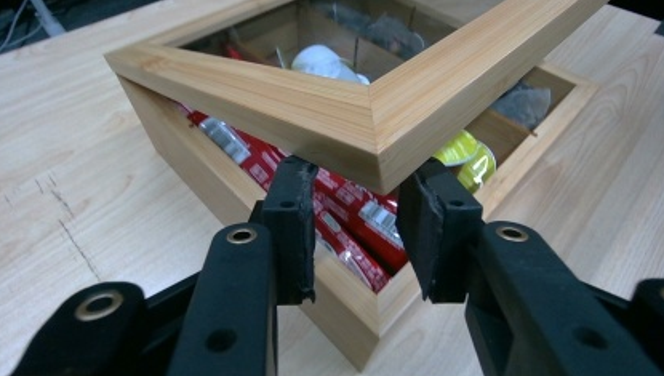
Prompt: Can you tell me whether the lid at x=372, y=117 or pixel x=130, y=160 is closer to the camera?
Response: the lid at x=372, y=117

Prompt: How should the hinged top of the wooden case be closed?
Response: Slowly, keeping fingers clear

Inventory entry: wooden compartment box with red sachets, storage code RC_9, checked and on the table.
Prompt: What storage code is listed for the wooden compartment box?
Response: The listed storage code is RC_9.

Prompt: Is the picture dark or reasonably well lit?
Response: Reasonably well lit

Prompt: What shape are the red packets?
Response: They are long, narrow sticks.

